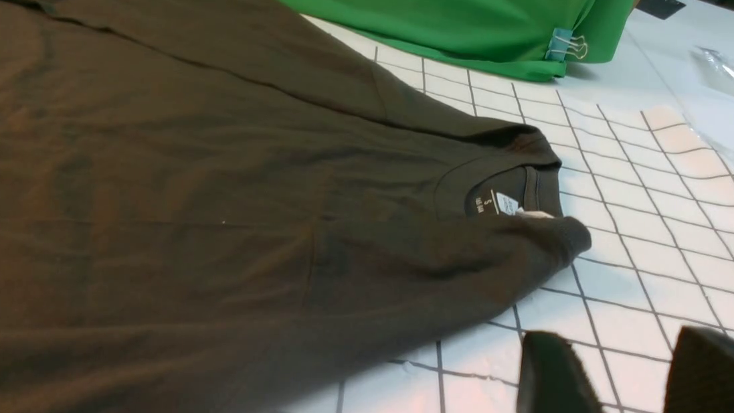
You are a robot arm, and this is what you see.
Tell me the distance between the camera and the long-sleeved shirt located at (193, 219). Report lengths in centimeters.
It's roughly 34.4 cm from the lens.

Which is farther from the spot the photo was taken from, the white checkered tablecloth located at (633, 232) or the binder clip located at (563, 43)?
The binder clip is further.

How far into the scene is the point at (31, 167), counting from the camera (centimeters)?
34.8 cm or so.

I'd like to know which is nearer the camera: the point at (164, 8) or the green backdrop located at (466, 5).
Going with the point at (164, 8).

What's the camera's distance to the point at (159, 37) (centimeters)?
About 49.7 cm from the camera.

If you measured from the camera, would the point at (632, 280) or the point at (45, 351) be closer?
The point at (45, 351).

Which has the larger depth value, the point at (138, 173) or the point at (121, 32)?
I think the point at (121, 32).

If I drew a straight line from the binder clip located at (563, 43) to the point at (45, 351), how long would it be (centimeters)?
They're about 55.4 cm apart.

